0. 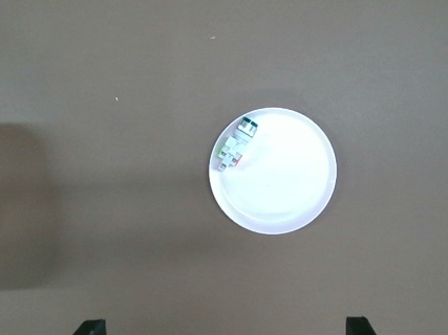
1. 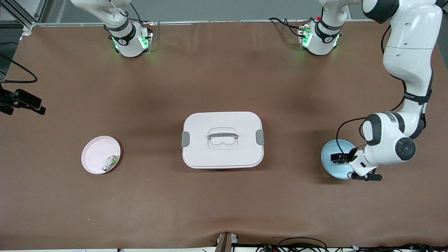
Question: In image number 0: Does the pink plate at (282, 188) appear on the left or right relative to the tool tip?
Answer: right

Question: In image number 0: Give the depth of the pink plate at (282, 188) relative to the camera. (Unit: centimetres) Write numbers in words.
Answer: sixty centimetres

